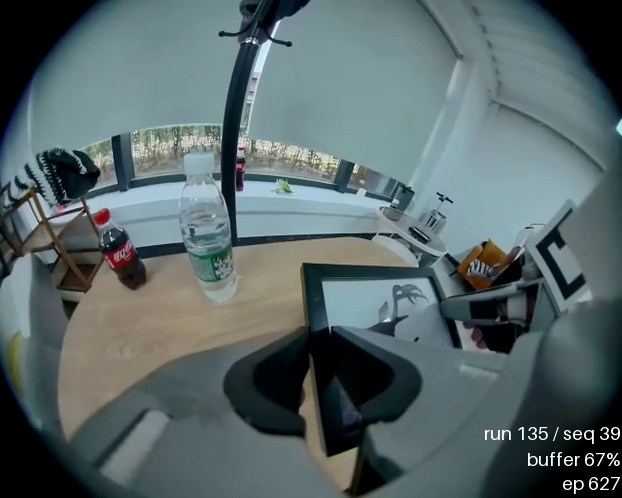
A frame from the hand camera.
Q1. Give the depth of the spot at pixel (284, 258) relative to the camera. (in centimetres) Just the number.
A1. 35.1

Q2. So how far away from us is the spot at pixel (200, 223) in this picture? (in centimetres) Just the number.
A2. 13.6

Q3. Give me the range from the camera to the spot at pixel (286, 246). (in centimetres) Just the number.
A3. 38.6

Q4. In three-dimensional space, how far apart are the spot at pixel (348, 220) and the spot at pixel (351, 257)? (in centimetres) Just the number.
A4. 82.8

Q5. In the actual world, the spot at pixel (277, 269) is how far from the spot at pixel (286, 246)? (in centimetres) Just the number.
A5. 8.8

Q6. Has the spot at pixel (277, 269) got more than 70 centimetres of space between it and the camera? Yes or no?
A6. No

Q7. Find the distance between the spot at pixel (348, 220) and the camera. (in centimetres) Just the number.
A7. 118.7

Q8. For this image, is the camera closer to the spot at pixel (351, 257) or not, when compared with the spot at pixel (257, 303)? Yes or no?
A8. No

